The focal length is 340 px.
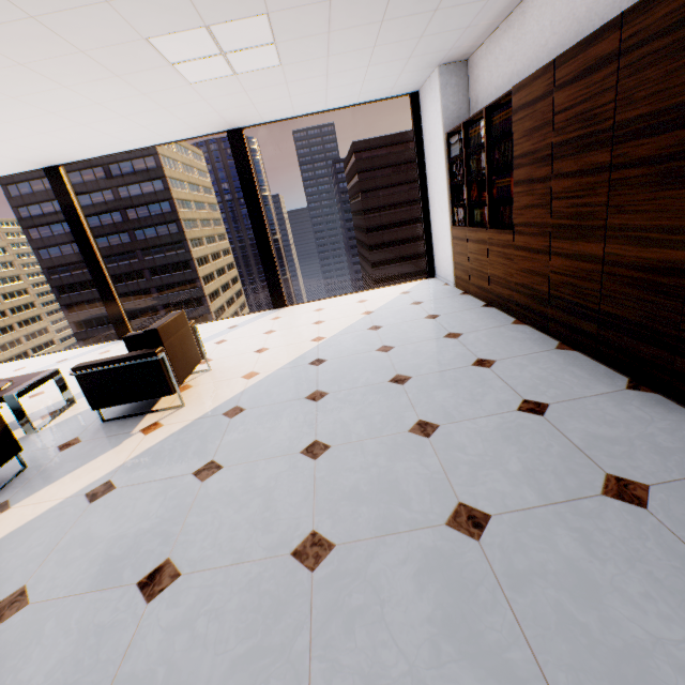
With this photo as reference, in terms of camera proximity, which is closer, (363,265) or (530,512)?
(530,512)

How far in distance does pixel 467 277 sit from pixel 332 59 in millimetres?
3121

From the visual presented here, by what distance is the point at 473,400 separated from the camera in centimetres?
252

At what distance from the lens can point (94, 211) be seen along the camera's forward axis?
5831 cm

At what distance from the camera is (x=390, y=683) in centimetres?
112

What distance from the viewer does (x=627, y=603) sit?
1.21m

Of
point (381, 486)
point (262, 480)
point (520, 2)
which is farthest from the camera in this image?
point (520, 2)

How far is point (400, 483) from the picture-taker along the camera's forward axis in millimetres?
1912

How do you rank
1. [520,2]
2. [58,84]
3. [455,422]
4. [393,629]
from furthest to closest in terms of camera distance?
[520,2]
[58,84]
[455,422]
[393,629]

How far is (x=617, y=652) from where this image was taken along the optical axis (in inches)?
42.9

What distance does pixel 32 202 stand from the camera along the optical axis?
5734 centimetres

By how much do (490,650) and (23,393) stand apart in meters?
4.25

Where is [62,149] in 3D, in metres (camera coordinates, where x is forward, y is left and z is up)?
(4.83, 3.95, 2.73)

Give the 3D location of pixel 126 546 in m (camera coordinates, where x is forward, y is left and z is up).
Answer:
(1.86, 1.17, -1.11)

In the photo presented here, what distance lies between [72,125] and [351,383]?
4.55 metres

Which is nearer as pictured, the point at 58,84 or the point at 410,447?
the point at 410,447

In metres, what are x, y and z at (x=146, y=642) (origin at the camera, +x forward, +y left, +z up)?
(1.38, 0.79, -1.21)

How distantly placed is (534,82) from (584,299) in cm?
179

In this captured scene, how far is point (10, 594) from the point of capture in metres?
1.71

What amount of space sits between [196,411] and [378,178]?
61.4 metres

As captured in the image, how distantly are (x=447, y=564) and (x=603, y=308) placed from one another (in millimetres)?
2165

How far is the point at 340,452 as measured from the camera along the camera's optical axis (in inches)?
88.9

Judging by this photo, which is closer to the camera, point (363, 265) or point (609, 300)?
point (609, 300)
